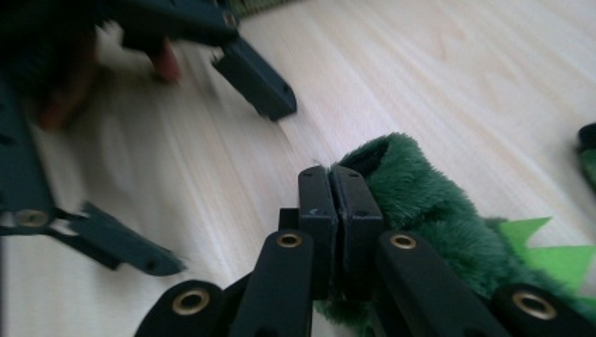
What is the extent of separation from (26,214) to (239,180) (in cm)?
7.7

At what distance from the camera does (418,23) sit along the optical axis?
0.617 feet

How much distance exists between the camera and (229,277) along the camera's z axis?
0.12 metres

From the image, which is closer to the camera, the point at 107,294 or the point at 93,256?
the point at 93,256

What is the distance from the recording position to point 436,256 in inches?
2.45

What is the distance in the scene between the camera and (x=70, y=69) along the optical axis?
0.15m

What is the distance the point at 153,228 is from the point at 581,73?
0.23 meters

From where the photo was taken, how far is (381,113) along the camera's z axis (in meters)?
0.16

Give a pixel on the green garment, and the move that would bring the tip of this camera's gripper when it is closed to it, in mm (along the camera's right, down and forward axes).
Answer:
[422, 204], offset (26, 4, -27)

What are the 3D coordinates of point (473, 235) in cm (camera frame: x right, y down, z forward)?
(4.6, 1.8, 8.0)

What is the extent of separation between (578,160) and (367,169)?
0.11m

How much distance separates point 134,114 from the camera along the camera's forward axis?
170mm

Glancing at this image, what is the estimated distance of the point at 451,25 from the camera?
185mm

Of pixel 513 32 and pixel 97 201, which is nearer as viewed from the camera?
pixel 97 201

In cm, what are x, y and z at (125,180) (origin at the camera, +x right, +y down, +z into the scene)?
(-8.5, 0.6, 15.0)

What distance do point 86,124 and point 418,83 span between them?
0.604 feet

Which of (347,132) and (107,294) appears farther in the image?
(347,132)

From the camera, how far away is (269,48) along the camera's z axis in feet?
0.61
